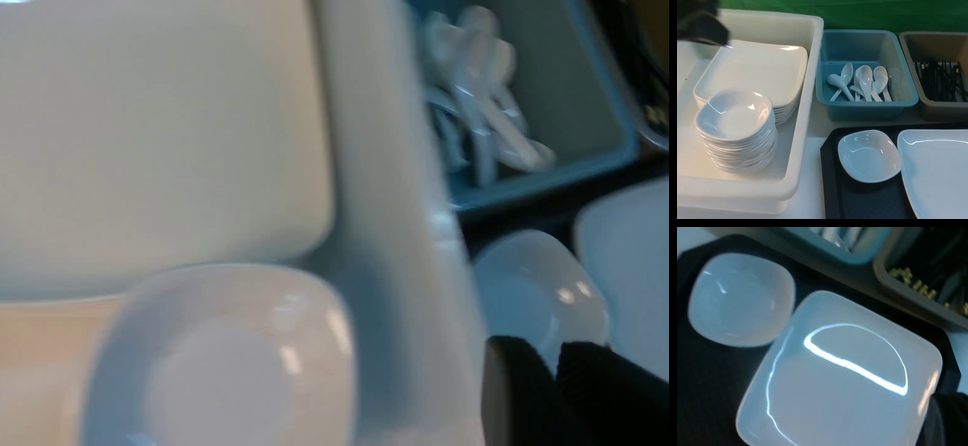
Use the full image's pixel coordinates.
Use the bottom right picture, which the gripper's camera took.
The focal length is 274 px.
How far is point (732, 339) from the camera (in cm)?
36.8
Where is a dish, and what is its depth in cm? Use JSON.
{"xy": [738, 300], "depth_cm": 38.5}
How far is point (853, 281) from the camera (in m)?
0.421
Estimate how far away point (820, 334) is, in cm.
40.1
